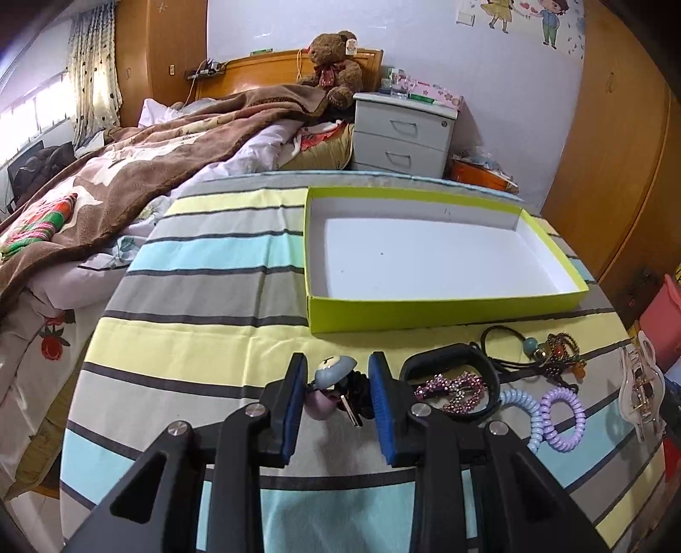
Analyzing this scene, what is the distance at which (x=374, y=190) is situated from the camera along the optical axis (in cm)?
25.4

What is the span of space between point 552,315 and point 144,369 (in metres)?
0.35

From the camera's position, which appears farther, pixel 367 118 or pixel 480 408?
pixel 367 118

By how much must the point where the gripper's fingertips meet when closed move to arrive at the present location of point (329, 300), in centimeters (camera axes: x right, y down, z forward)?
(-0.4, -3.0, 1.6)

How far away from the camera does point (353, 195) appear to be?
0.26 m

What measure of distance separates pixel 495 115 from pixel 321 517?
1.55m

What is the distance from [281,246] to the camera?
0.753 feet

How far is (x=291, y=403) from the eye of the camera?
8.0 cm

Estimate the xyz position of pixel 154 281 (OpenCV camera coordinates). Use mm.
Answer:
(-163, -10, 193)

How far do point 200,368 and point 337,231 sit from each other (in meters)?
0.17

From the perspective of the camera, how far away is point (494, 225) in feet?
0.93

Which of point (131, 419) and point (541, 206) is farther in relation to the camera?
point (541, 206)

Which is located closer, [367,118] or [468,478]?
[468,478]

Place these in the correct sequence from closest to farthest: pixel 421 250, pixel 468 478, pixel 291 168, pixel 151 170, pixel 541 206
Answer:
pixel 468 478, pixel 421 250, pixel 151 170, pixel 291 168, pixel 541 206

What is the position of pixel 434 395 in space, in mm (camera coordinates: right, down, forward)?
(57, 60, 137)

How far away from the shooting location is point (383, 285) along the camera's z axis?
0.20 m

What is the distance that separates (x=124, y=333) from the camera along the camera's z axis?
0.15 meters

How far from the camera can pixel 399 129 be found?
2.767 ft

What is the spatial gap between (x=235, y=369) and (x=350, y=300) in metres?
0.08

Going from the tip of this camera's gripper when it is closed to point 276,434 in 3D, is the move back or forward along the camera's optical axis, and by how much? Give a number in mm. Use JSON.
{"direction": "back", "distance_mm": 63}

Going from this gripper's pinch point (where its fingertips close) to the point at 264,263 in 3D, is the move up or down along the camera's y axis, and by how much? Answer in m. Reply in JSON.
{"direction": "up", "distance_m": 0.060}

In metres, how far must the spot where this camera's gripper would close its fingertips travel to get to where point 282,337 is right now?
0.05

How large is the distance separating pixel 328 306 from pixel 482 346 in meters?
0.12

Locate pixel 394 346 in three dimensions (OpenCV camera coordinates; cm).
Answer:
(3.8, 3.6, 16.7)

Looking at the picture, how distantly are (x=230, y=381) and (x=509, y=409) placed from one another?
0.18 m

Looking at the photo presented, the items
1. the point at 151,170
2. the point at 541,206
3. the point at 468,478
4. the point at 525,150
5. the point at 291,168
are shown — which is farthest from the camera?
the point at 541,206

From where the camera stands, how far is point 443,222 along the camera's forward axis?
0.28m
